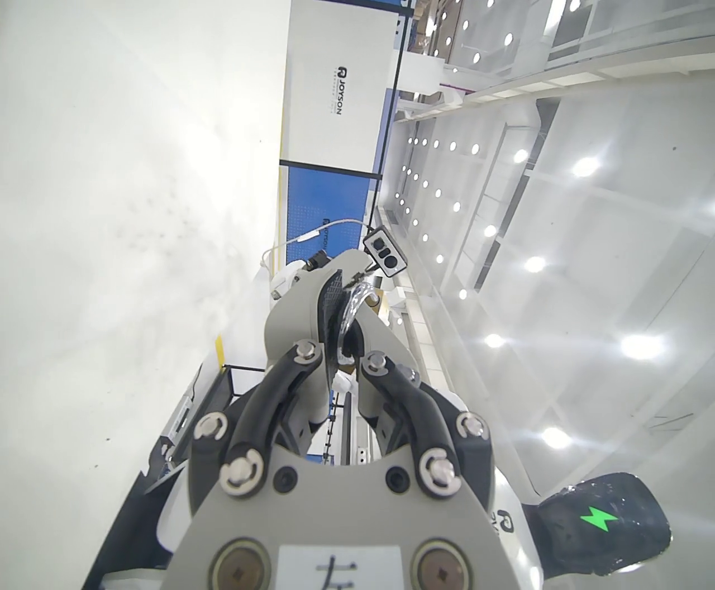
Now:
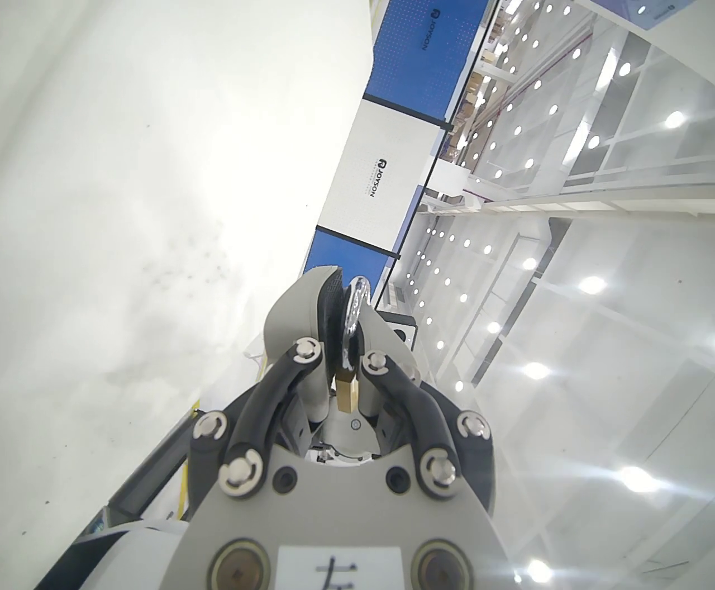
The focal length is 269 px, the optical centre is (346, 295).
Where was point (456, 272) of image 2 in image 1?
[445, 180]
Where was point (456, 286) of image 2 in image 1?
[448, 196]
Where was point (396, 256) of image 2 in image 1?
[378, 176]
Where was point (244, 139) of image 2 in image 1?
[167, 87]
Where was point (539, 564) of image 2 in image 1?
[554, 430]
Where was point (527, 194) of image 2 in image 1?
[510, 76]
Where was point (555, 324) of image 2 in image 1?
[551, 215]
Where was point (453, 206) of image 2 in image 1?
[432, 106]
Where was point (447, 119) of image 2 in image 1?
[404, 3]
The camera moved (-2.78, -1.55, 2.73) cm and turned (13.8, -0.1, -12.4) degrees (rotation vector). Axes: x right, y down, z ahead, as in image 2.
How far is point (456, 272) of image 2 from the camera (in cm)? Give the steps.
In image 1: (445, 180)
Lens distortion: small
Corrected for the turn = (445, 180) rotated by (-13.8, 0.1, 12.4) degrees = (454, 272)
Shift in x = 454 - 456 = -2 px, too small to triangulate
Depth ≈ 1188.1 cm
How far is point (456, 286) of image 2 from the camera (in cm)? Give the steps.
In image 1: (448, 196)
Lens distortion: small
Corrected for the turn = (448, 196) rotated by (-13.8, 0.1, 12.4) degrees = (455, 287)
Shift in x = 455 - 456 = -1 px, too small to triangulate
Depth ≈ 1155.7 cm
